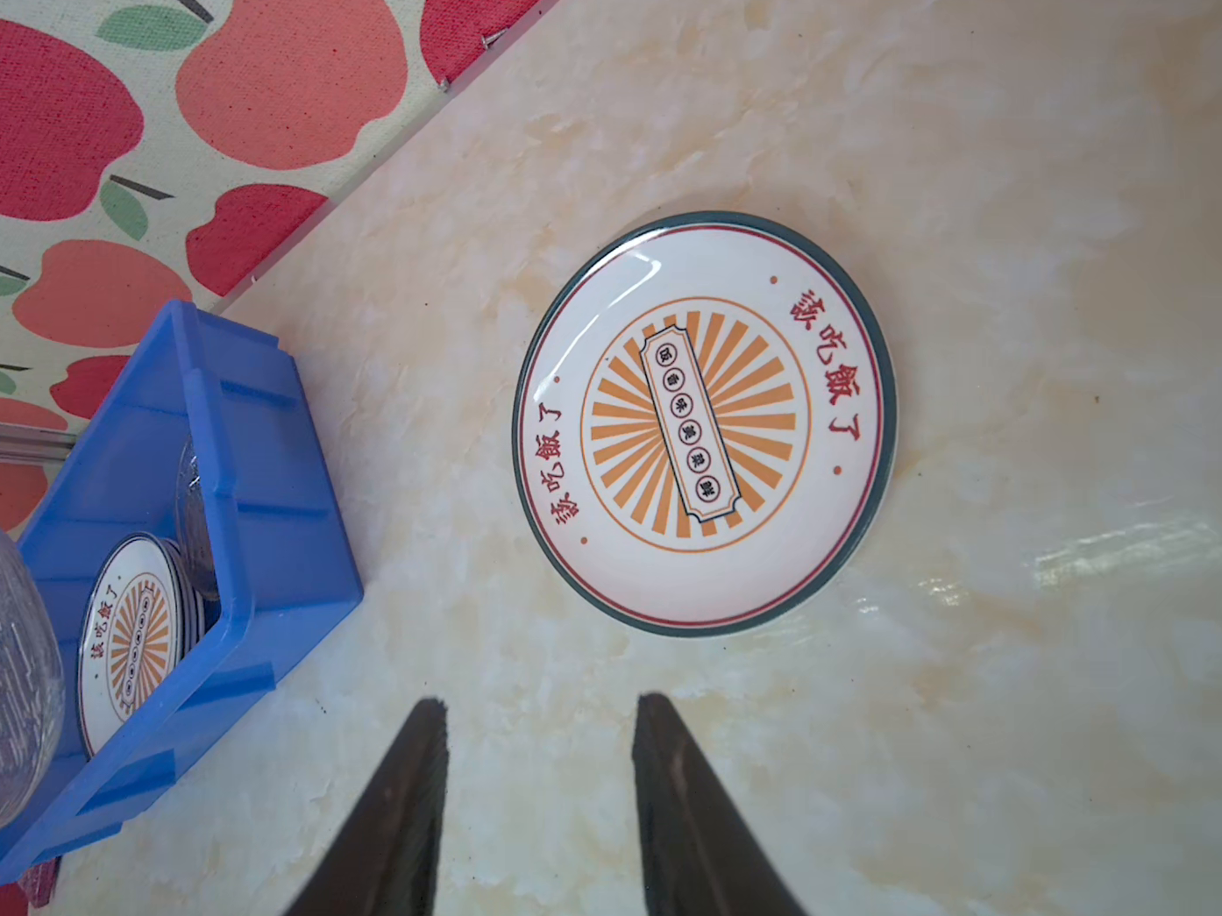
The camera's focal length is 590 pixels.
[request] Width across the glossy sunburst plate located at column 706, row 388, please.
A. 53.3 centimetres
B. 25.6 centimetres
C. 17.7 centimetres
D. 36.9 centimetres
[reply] C.
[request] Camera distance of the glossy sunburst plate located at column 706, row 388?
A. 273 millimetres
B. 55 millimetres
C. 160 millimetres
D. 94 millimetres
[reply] A.
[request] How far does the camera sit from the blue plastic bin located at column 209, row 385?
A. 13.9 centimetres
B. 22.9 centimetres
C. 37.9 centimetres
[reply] C.
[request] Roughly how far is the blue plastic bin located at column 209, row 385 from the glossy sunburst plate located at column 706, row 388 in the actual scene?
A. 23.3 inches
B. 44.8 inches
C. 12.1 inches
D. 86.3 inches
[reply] C.
